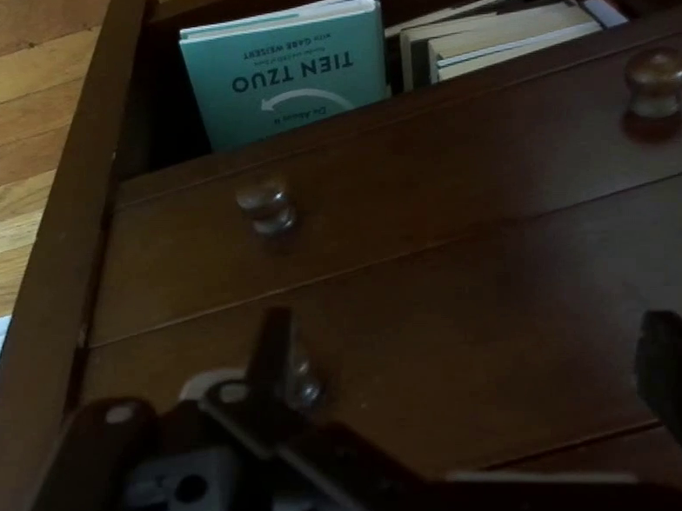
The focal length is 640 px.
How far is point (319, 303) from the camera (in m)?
0.269
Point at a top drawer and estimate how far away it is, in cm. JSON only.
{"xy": [469, 180], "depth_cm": 29.9}
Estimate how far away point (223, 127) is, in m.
0.555
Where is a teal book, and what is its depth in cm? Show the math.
Position in the image: (296, 69)
Edge pixels: (193, 92), (384, 51)
Size in pixels = √((384 - 193)² + (92 - 51)²) = 195 px
True size ≈ 16.2 cm
Distance from the camera = focal length × true size / size in pixels = 640 × 16.2 / 195 = 53.2 cm
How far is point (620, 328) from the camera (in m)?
0.223
